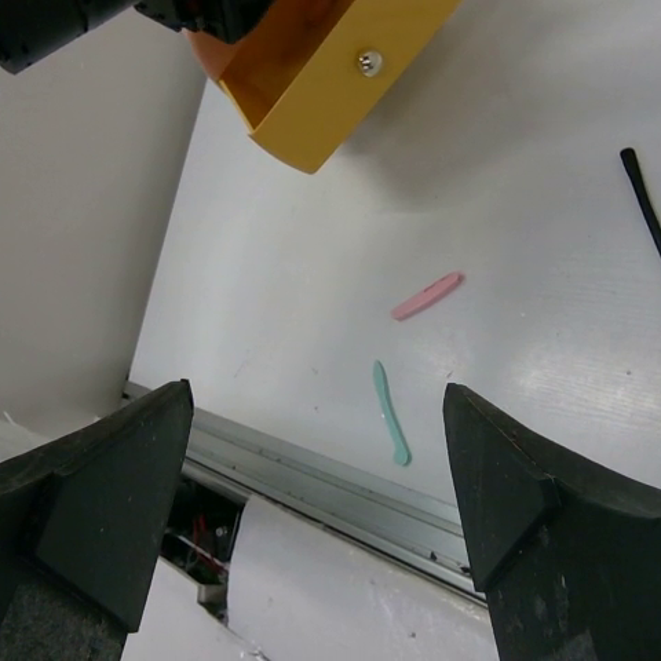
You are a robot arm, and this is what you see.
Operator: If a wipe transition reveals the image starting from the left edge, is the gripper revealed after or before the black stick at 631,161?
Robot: Before
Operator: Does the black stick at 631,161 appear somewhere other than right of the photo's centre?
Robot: No
